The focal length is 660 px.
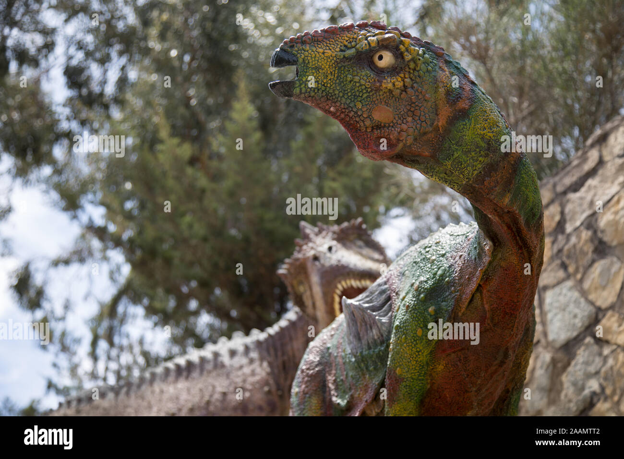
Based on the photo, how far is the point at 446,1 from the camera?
6.06 meters

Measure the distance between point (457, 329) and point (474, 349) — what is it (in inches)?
2.7

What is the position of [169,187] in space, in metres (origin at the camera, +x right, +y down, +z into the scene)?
(-1.58, -0.47, 7.37)

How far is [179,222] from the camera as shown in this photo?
24.0 ft

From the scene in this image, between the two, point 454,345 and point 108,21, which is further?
point 108,21

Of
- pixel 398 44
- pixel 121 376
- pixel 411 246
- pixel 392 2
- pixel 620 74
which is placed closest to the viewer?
pixel 398 44

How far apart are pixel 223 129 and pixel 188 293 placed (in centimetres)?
257

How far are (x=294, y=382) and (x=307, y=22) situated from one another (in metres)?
6.25

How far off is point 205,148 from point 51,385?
3600 millimetres

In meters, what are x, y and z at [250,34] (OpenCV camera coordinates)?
(-0.80, -2.54, 8.61)

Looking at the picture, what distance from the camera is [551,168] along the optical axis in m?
5.00

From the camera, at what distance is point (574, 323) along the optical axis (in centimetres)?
389

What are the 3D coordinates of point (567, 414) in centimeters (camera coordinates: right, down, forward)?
(145, 105, 377)

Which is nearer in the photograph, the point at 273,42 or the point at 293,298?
the point at 293,298

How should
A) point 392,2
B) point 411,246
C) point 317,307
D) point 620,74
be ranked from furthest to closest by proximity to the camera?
1. point 392,2
2. point 620,74
3. point 317,307
4. point 411,246

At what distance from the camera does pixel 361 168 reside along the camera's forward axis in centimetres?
747

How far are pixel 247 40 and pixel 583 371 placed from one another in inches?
257

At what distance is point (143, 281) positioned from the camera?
767 centimetres

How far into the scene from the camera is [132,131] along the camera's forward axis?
9094 mm

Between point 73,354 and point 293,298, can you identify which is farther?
point 73,354

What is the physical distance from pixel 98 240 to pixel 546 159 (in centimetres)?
627

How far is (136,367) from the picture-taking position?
8641mm
